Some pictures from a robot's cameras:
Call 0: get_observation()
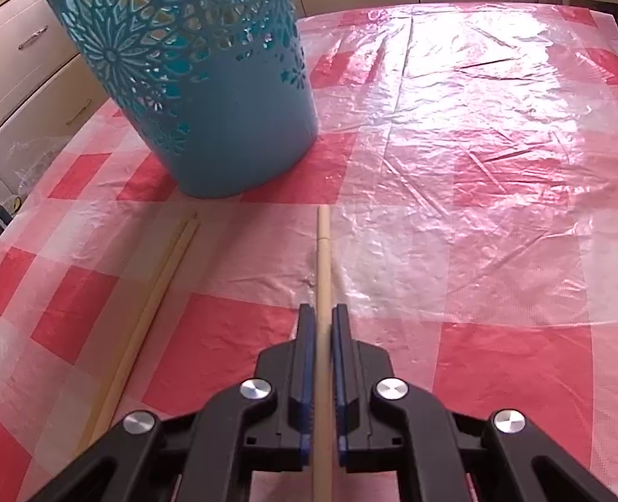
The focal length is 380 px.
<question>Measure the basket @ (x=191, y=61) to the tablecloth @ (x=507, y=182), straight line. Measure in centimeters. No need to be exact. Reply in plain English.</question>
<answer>A straight line from the basket @ (x=191, y=61) to the tablecloth @ (x=507, y=182) would be 15 cm long.</answer>
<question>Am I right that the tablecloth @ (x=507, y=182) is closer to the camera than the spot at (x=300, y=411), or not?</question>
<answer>nope</answer>
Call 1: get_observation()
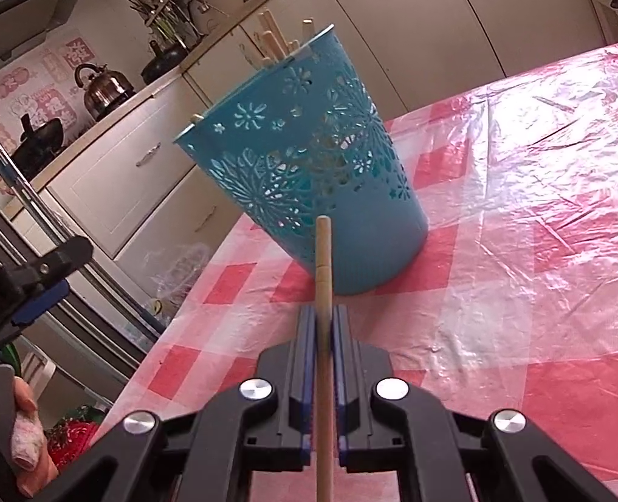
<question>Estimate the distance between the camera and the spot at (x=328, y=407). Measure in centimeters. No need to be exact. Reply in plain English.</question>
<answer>Relative to the camera, the spot at (x=328, y=407) sits at a depth of 11 cm.</answer>
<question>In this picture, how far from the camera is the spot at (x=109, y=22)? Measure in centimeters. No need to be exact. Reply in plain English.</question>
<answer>The camera is separated from the spot at (x=109, y=22) by 159 cm.</answer>
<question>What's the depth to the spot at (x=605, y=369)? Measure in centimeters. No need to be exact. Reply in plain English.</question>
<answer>The camera depth at the spot at (x=605, y=369) is 11 cm.</answer>
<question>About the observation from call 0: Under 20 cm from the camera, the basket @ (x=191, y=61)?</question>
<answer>yep</answer>
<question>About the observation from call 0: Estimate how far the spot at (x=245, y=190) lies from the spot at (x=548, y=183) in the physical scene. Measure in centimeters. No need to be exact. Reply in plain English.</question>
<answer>Measured point to point, the spot at (x=548, y=183) and the spot at (x=245, y=190) are 15 cm apart.</answer>
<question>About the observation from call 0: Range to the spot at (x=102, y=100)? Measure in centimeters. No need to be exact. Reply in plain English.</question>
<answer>Relative to the camera, the spot at (x=102, y=100) sits at a depth of 114 cm.</answer>
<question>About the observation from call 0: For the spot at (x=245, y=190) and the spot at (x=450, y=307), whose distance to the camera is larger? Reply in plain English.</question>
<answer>Of the pair the spot at (x=245, y=190) and the spot at (x=450, y=307), the one farther out is the spot at (x=245, y=190).</answer>
